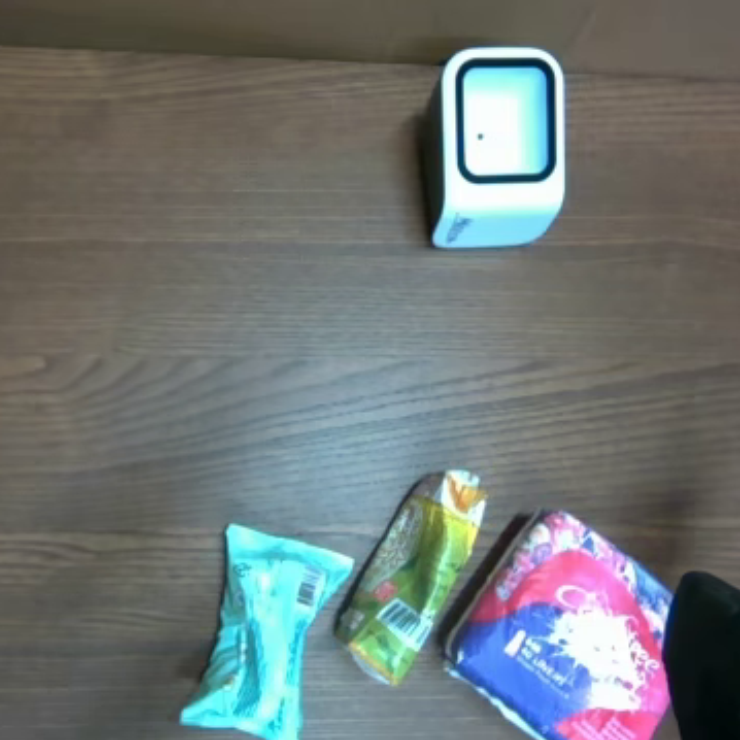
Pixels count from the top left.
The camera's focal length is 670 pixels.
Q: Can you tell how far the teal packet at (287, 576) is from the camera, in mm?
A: 431
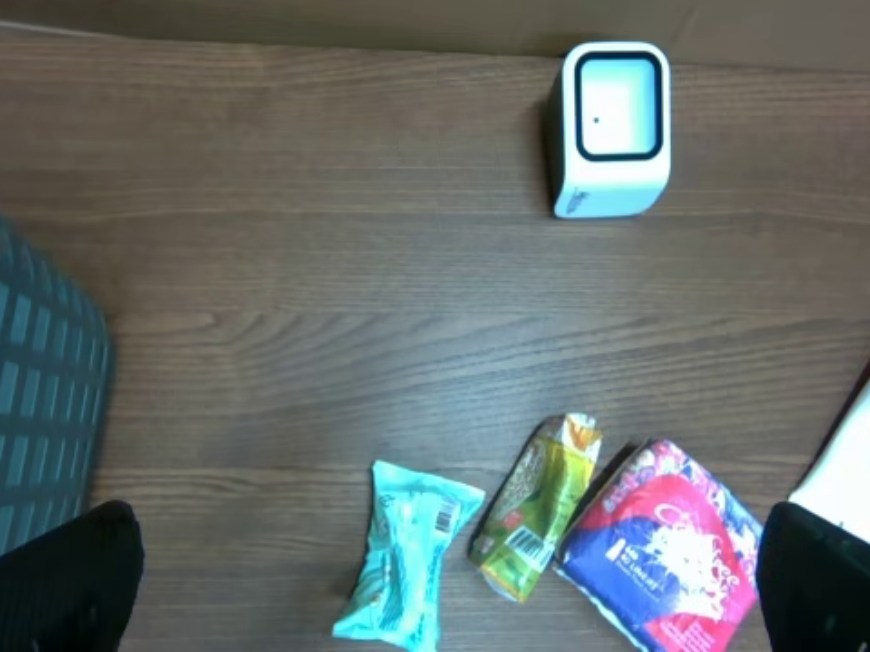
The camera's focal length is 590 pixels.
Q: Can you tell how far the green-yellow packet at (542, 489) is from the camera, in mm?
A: 423
